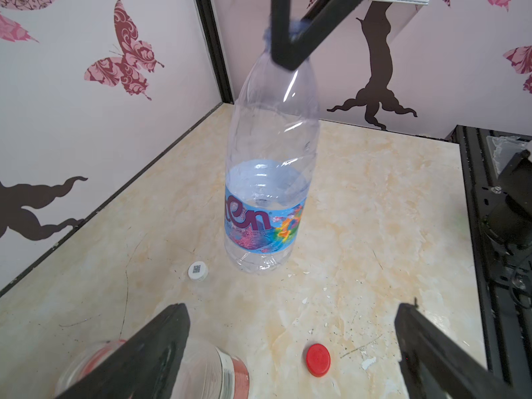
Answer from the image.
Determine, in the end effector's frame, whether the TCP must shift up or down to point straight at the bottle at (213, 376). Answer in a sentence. Go down.
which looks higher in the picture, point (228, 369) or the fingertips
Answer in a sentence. The fingertips are higher in the picture.
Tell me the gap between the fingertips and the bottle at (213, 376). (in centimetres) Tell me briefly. approx 12.6 cm
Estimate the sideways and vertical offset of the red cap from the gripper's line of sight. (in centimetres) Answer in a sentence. Slide 3.9 cm right and 20.9 cm down.
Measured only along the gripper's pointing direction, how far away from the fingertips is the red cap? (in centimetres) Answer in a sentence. I'd say 9.8 cm.
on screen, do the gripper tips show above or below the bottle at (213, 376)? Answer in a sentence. In the image, the gripper tips are above the bottle at (213, 376).
